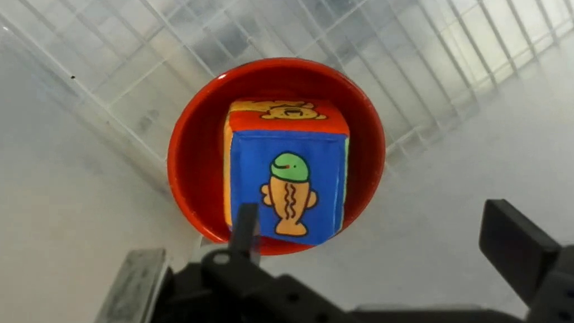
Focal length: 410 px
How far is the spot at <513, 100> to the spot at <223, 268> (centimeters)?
34.1 cm
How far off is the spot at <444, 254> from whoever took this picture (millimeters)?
410 mm
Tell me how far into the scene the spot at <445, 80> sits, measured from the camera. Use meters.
0.343 m
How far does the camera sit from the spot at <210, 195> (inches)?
12.4 in
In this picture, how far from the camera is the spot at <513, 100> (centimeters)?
35.8 cm
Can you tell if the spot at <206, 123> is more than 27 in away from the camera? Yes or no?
no
